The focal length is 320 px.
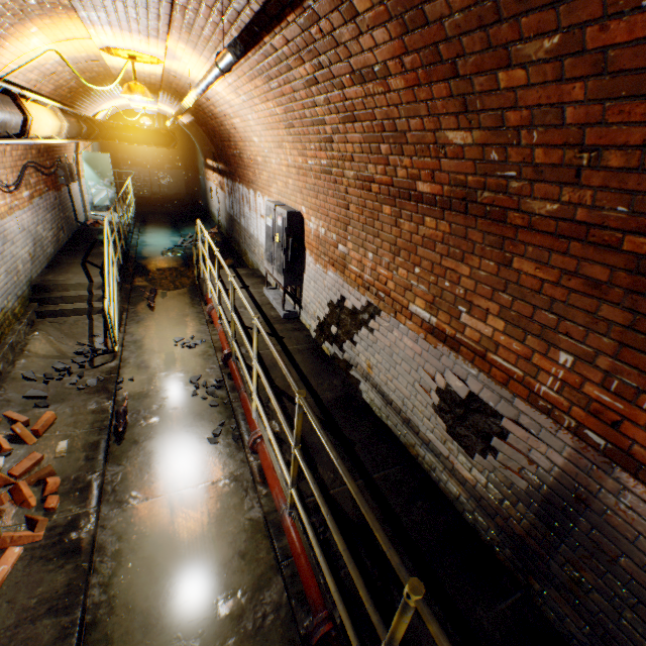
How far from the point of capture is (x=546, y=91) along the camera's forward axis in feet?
4.69

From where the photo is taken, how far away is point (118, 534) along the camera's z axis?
339cm

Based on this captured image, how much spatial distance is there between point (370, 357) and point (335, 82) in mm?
2801

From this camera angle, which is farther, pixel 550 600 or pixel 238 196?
pixel 238 196

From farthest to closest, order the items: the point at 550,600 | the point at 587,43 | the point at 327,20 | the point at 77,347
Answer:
1. the point at 77,347
2. the point at 550,600
3. the point at 327,20
4. the point at 587,43

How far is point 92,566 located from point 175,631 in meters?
1.05

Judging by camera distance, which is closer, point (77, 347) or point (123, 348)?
point (77, 347)

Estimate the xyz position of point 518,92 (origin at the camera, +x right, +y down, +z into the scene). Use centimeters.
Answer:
(93, -109, 153)

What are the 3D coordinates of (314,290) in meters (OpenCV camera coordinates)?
(-0.14, -0.54, 5.34)

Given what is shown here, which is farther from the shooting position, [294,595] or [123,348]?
[123,348]

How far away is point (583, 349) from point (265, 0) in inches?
123

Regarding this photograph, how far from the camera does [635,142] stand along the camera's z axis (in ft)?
4.22

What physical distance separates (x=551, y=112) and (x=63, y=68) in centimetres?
732

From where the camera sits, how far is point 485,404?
2.48 m

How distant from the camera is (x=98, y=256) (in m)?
8.09

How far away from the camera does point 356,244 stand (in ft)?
12.8

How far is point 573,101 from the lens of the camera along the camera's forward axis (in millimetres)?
1369

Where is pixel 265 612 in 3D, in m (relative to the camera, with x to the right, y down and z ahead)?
(-0.52, 2.63, 2.94)

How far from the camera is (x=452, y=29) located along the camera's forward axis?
5.08 feet

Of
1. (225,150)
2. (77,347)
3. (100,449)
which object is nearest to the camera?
(100,449)

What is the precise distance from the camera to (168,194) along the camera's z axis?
63.7 ft

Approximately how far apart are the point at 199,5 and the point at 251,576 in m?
5.31

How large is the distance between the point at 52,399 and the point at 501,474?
18.9 ft
